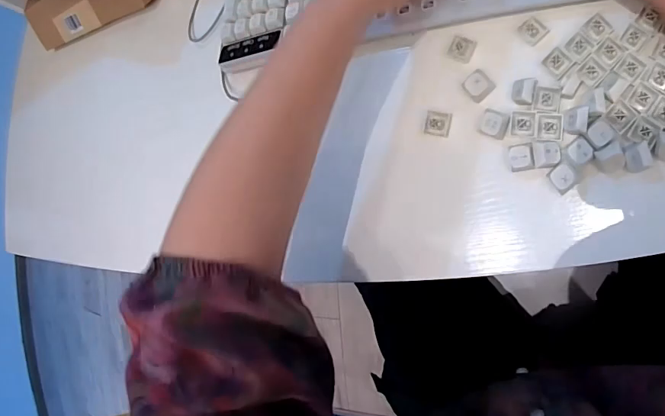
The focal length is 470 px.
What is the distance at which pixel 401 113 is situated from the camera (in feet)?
1.072

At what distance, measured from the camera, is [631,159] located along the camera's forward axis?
0.774 ft

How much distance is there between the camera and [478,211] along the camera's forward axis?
0.296 meters

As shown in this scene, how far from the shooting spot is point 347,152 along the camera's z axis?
35.2 centimetres

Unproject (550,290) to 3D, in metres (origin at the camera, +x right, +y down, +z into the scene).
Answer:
(0.275, 0.117, 0.559)

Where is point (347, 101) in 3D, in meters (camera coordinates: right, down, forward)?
(0.011, -0.082, 0.358)

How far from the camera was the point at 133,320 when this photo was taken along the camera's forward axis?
0.234 metres

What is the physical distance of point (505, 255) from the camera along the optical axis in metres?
0.287

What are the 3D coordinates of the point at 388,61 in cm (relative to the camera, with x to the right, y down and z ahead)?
(4.0, -10.9, 33.7)

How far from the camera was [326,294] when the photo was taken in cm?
125.1

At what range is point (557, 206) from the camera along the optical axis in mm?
267

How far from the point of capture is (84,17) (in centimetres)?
57.0
